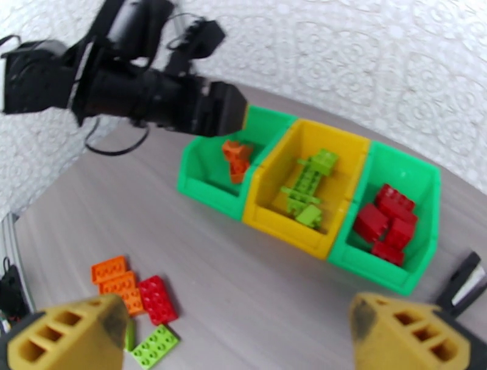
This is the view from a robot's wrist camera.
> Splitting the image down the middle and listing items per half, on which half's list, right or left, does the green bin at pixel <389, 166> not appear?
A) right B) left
B) left
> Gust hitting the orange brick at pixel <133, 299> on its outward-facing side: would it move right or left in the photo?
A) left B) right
B) right
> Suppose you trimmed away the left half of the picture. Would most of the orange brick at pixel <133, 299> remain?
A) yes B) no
B) no
